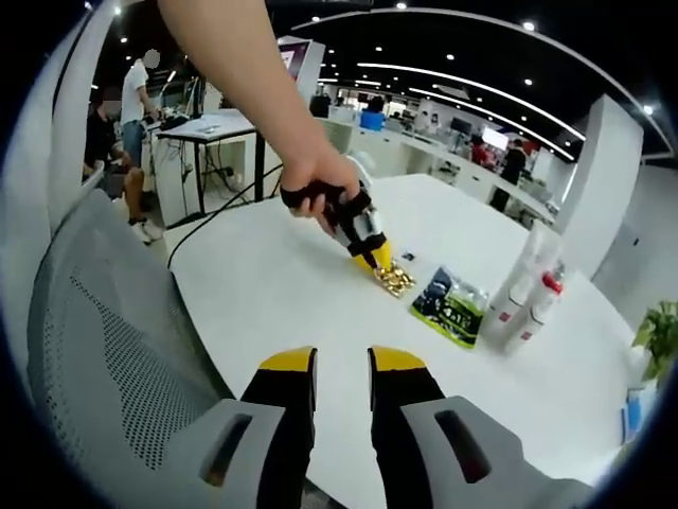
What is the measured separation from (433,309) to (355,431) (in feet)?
0.710

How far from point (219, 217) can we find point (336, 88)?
5851 mm

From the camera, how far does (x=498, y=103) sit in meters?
3.845

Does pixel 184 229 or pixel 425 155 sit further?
pixel 425 155

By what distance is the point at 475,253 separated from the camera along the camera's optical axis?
0.499m

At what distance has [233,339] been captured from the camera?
0.738ft

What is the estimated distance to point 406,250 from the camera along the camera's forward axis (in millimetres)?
447

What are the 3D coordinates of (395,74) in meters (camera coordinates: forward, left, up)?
(4.468, -1.445, 4.652)

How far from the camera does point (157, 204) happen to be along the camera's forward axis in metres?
1.720

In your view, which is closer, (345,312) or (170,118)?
(345,312)

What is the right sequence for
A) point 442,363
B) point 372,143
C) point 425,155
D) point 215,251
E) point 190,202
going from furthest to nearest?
point 425,155
point 372,143
point 190,202
point 215,251
point 442,363

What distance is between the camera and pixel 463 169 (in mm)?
2020

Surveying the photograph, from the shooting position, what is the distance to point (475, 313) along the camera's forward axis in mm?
320

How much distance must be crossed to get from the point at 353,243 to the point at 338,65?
6.373 m

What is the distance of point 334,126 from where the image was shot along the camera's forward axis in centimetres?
344.8

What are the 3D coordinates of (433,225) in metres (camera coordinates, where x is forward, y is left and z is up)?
(0.578, -0.255, 0.069)

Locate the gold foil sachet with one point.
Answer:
[394,280]

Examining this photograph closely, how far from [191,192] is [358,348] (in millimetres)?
1891
